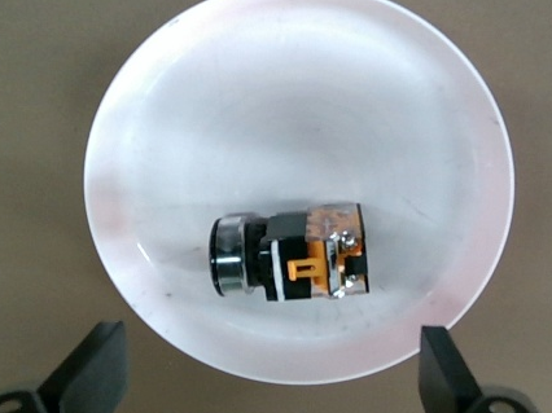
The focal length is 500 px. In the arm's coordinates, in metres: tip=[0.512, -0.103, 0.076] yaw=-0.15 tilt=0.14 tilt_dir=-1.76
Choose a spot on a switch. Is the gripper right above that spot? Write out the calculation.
Switch: pixel (292, 256)
Where the gripper would land: (283, 274)
Error right in the picture ≈ 0.003 m
Error up in the picture ≈ 0.008 m
Picture right, in the arm's axes = (cos(yaw), sin(yaw)) = (cos(-0.15), sin(-0.15)) = (0.989, -0.149)
Picture up, in the arm's axes = (-sin(yaw), cos(yaw)) = (0.149, 0.989)
Move = error right × picture right + error up × picture up = 0.003 × (0.989, -0.149) + 0.008 × (0.149, 0.989) = (0.004, 0.007) m
Goal = tip + move = (0.512, -0.103) + (0.004, 0.007) = (0.516, -0.096) m
Distance to move = √(0.004² + 0.007²) = 0.008 m
Lined up (within 0.02 m)? 0.008 < 0.02, so yes
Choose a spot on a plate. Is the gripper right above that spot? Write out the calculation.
Plate: pixel (296, 89)
Where the gripper would land: (283, 274)
Error right in the picture ≈ 0.005 m
Error up in the picture ≈ 0.072 m
Picture right, in the arm's axes = (cos(yaw), sin(yaw)) = (cos(-0.15), sin(-0.15)) = (0.989, -0.149)
Picture up, in the arm's axes = (-sin(yaw), cos(yaw)) = (0.149, 0.989)
Move = error right × picture right + error up × picture up = 0.005 × (0.989, -0.149) + 0.072 × (0.149, 0.989) = (0.016, 0.070) m
Goal = tip + move = (0.512, -0.103) + (0.016, 0.070) = (0.528, -0.033) m
Distance to move = √(0.016² + 0.070²) = 0.072 m
Lined up (within 0.02 m)? 0.072 ≥ 0.02, so no
